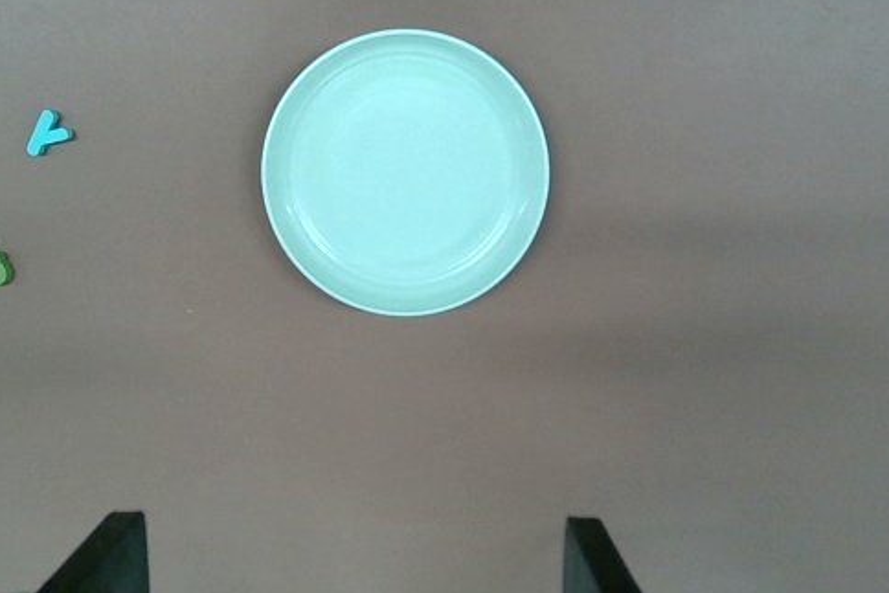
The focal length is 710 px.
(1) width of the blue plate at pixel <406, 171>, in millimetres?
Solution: 197 mm.
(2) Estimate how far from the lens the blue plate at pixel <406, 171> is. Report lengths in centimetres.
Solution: 50.7 cm.
